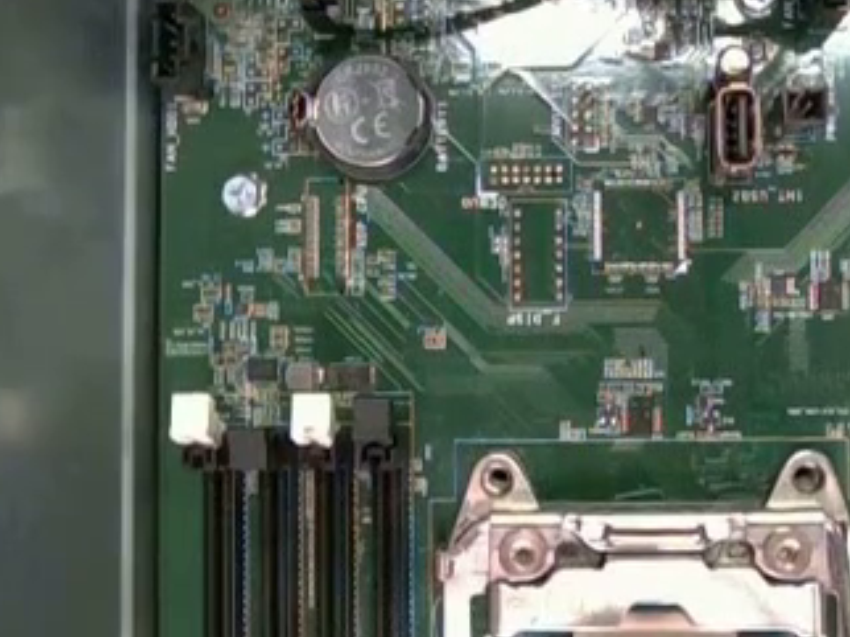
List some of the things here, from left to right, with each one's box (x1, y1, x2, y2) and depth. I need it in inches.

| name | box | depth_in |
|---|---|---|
| silver screw | [222, 174, 267, 219] | 7.5 |
| silver coin cell battery | [309, 56, 433, 182] | 7.3 |
| silver screw | [763, 531, 810, 576] | 7.2 |

